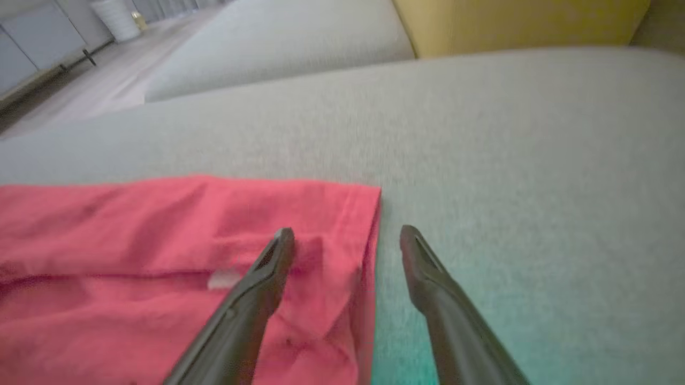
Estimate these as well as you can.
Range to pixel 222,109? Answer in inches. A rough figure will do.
11 inches.

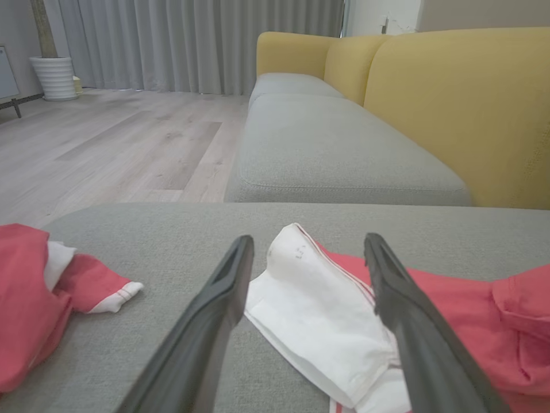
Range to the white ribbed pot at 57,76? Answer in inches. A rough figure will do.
109 inches.

